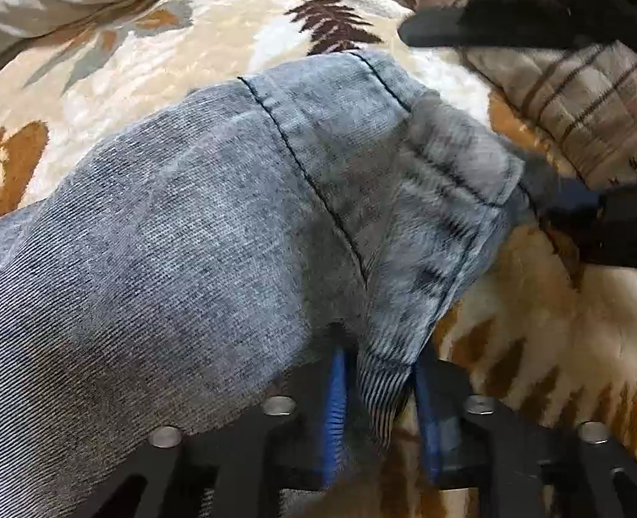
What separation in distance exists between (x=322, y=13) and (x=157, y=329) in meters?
0.369

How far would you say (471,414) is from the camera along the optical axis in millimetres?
75

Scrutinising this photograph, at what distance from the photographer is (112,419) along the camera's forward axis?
0.339 feet

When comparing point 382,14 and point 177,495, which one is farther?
point 382,14

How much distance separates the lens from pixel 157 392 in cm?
11.0

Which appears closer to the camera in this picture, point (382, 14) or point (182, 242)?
point (182, 242)

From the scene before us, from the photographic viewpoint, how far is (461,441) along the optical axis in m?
0.072

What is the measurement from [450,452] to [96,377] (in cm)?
10.9

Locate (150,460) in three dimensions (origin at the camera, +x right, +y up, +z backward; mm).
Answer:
(-39, -46, -70)

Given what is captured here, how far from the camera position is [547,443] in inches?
2.55

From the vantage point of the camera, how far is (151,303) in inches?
4.68

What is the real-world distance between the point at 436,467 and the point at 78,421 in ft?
0.361

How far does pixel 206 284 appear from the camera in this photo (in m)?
0.125

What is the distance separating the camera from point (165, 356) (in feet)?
0.375

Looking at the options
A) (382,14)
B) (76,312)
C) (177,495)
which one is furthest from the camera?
(382,14)

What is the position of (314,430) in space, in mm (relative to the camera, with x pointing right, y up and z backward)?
(-2, -40, -81)

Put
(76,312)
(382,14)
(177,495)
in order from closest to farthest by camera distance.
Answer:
1. (177,495)
2. (76,312)
3. (382,14)

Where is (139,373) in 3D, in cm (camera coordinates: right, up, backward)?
(-6.0, -3.8, -11.1)

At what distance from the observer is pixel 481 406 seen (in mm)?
77

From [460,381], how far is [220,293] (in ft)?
0.265

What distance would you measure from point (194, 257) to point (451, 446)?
10.0cm

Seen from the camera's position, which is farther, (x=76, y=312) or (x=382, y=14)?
(x=382, y=14)

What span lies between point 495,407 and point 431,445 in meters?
0.018
